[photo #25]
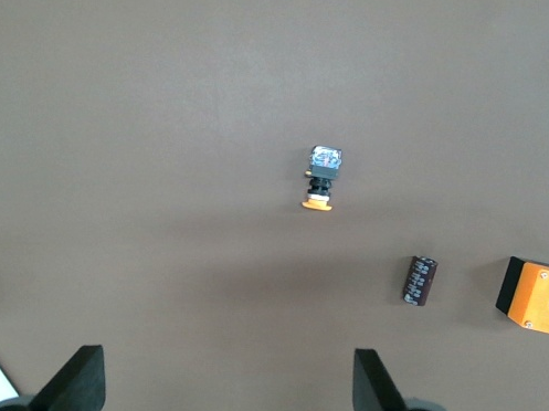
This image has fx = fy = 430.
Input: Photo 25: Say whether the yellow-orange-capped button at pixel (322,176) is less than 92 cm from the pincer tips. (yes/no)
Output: yes
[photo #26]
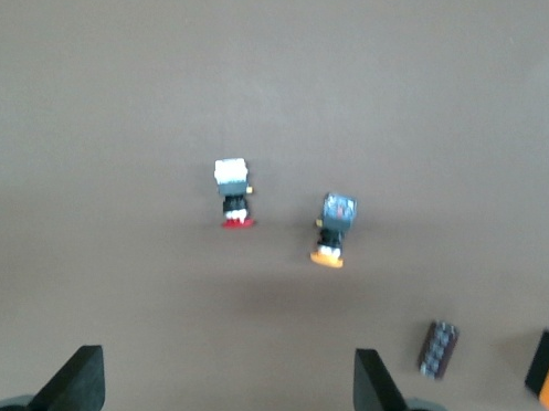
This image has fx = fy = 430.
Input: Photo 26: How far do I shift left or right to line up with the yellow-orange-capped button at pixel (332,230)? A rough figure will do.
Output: right 10 cm
